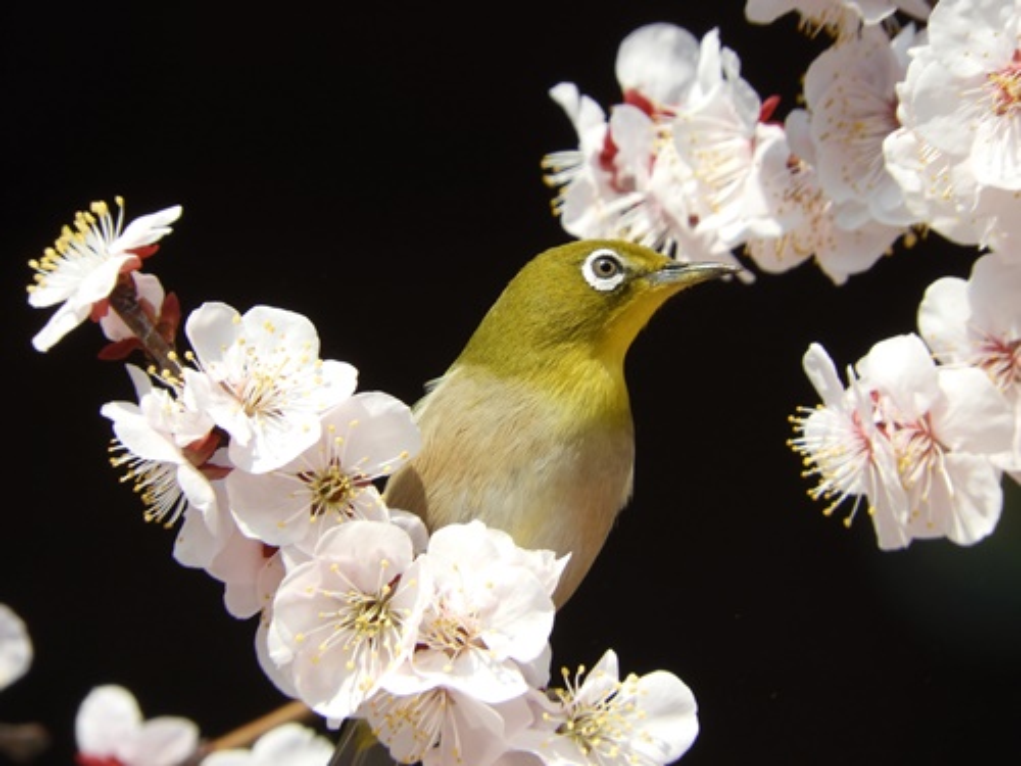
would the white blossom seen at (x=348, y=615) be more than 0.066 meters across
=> no
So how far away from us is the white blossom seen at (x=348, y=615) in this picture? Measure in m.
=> 0.331 meters
